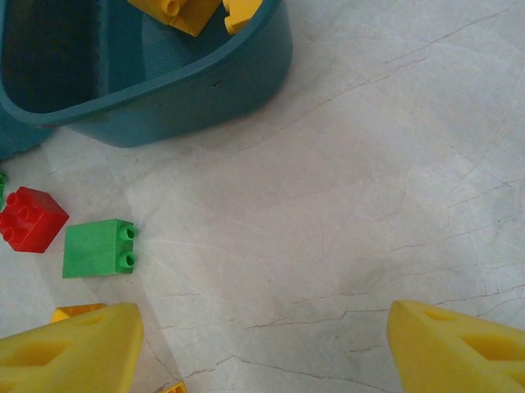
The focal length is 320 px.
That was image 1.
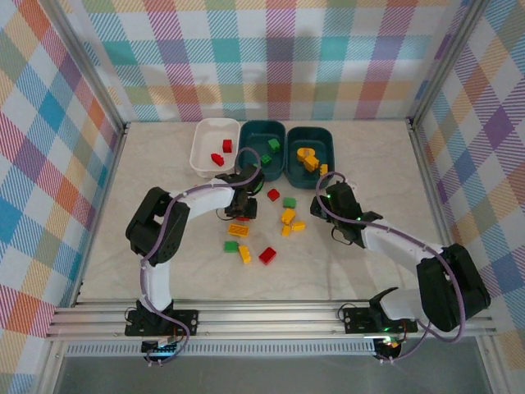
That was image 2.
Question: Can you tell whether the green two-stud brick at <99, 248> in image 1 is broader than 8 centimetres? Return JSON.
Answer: {"result": false}

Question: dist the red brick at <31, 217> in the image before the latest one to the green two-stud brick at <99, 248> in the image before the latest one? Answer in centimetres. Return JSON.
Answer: {"result_cm": 5.4}

